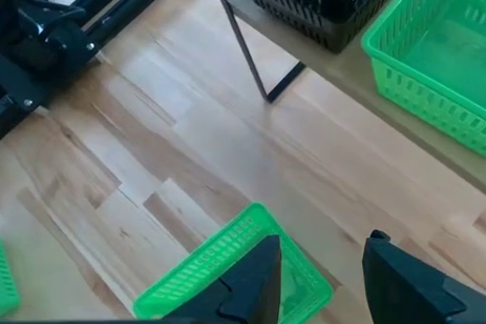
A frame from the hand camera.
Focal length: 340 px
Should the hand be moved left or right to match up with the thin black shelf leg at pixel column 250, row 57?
left
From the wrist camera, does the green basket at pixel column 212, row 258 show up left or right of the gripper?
left
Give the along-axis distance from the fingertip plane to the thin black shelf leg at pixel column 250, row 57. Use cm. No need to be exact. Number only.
30
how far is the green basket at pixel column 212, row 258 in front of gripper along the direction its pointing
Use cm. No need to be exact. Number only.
20
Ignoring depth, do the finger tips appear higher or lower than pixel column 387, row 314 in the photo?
higher
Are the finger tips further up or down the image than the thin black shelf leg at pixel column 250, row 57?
down
